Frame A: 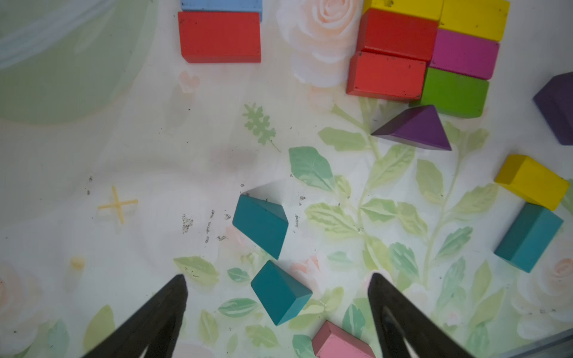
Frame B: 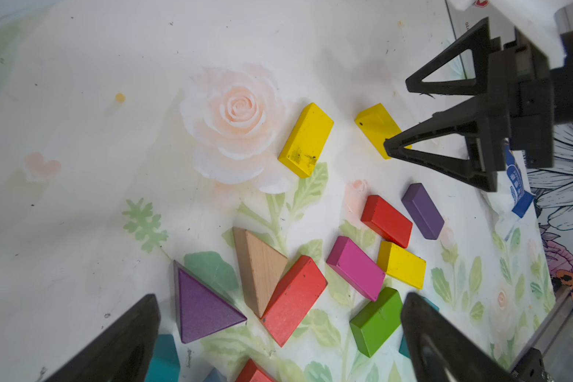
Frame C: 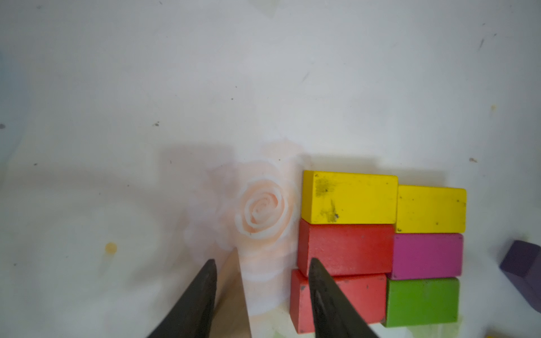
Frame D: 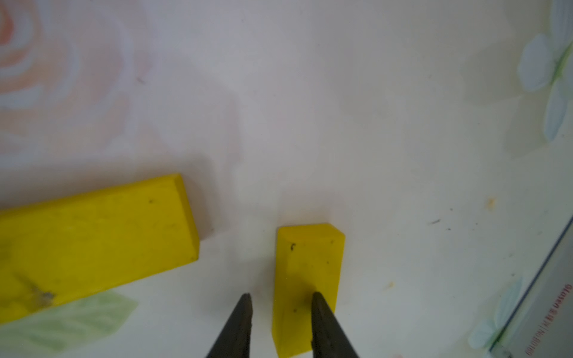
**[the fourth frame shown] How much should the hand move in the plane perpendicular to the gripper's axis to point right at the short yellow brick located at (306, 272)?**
1.1 centimeters to the right, 1.5 centimeters up

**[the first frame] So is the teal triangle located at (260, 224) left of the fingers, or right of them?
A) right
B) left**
B

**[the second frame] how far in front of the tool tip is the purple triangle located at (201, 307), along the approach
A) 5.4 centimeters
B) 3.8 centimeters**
B

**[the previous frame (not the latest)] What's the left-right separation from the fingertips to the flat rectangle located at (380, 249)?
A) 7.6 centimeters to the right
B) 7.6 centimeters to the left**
A

